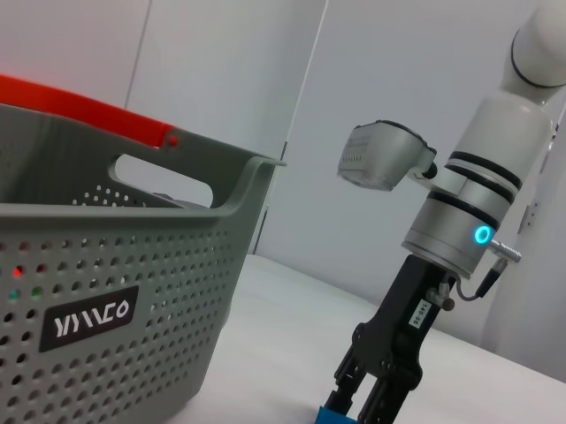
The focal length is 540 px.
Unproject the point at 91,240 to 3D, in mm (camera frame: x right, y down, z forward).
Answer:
(-83, 11, 243)

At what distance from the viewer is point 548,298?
2.615 ft

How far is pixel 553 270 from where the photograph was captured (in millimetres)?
794

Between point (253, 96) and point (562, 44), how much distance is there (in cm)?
53.0

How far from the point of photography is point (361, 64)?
894mm

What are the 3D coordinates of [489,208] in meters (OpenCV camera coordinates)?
(0.143, -0.005, 0.367)

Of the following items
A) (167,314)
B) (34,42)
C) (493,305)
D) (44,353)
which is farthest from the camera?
(493,305)

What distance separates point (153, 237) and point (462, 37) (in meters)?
0.709

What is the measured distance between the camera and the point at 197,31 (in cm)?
67.6

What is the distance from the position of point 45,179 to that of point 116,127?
0.271 ft

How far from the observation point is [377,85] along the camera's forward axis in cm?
88.4

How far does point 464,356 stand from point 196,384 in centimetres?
46.2

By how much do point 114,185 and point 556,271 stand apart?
0.641 metres

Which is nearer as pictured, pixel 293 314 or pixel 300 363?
pixel 300 363

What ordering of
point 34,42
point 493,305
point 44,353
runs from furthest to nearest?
1. point 493,305
2. point 34,42
3. point 44,353

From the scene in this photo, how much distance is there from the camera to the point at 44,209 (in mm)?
213

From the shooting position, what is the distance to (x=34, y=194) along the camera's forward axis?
19.68 inches

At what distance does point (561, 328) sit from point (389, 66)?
0.475 meters

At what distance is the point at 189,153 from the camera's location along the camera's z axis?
0.462 meters

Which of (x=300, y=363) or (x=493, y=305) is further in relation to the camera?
(x=493, y=305)

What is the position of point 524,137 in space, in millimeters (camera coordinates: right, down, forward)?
(167, -53, 367)

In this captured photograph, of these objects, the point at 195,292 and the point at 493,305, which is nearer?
the point at 195,292

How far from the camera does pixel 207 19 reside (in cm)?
68.5
